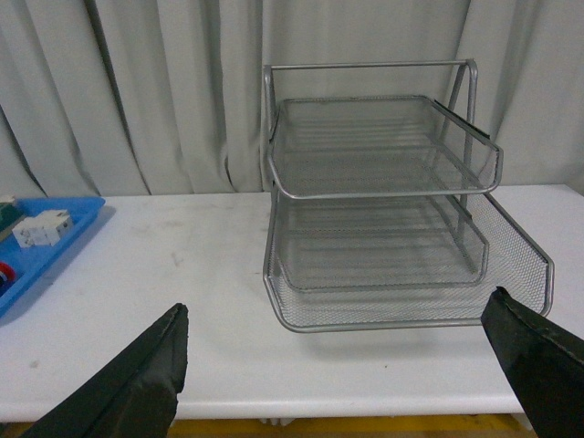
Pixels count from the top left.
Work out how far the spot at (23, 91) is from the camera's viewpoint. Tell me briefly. Measured from the camera, the spot at (23, 91) is 0.62 m away.
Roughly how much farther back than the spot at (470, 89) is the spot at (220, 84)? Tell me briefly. The front-to-back separation from the spot at (470, 89) back to the spot at (220, 84) is 0.09 m.
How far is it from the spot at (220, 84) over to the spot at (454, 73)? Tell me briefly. A string stretched from the spot at (220, 84) to the spot at (454, 73) would measure 0.40 m.
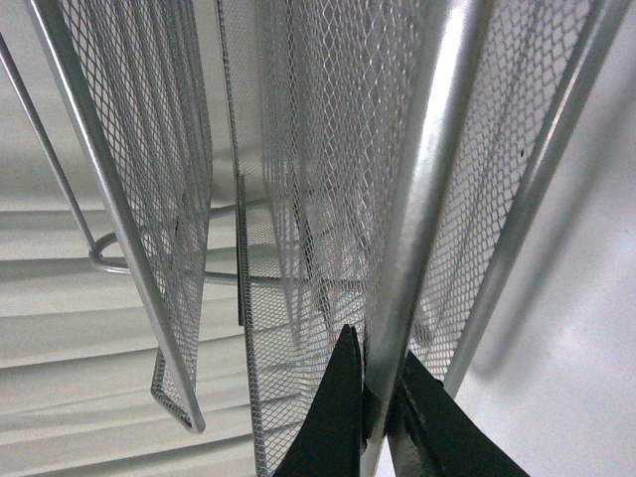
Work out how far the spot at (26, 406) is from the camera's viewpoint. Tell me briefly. Measured from the camera, the spot at (26, 406) is 0.58 m away.
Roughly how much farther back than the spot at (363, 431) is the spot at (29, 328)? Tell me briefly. The front-to-back separation from the spot at (363, 431) back to the spot at (29, 328) is 0.41 m.
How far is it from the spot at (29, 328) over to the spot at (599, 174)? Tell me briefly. A string stretched from the spot at (29, 328) to the spot at (599, 174) would measure 0.60 m.
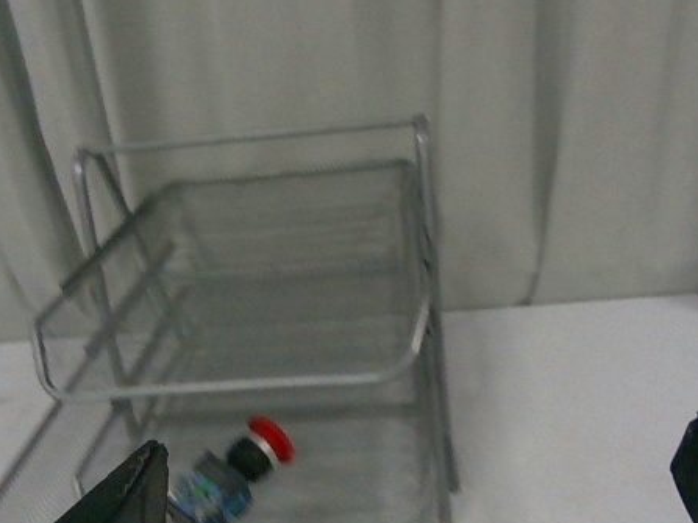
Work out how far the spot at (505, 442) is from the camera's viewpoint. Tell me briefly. Measured from the camera, the spot at (505, 442) is 0.52 m away.
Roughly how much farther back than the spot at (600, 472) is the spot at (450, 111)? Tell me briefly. The front-to-back separation from the spot at (600, 472) back to the spot at (450, 111) is 0.12 m.
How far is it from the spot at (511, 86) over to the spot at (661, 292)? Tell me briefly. A string stretched from the spot at (511, 86) to the spot at (661, 292) would measure 0.29 m.
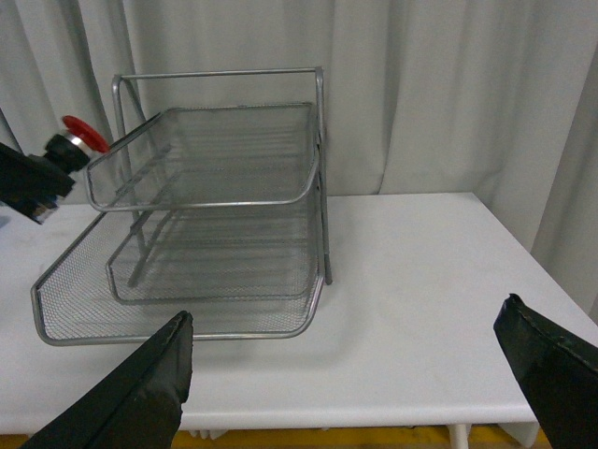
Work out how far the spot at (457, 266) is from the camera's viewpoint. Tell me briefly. Measured from the camera, the spot at (457, 266) is 0.54 m away.
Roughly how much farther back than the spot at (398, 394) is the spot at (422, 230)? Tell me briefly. The front-to-back separation from the spot at (398, 394) back to the spot at (422, 230) is 0.25 m.
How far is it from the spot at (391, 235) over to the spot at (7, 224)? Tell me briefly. A string stretched from the spot at (391, 235) to the spot at (7, 224) would measure 0.70 m.
